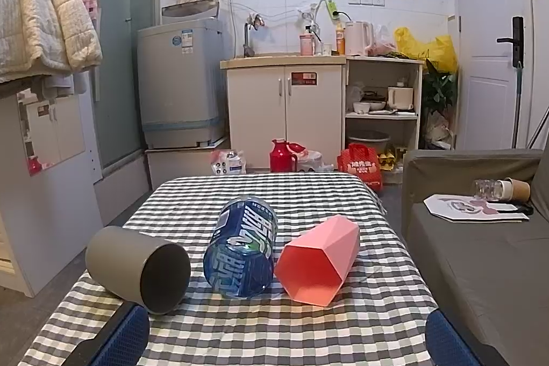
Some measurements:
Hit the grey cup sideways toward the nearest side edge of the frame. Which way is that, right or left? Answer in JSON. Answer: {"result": "left"}
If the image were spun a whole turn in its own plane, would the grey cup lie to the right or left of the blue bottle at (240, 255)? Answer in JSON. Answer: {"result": "left"}
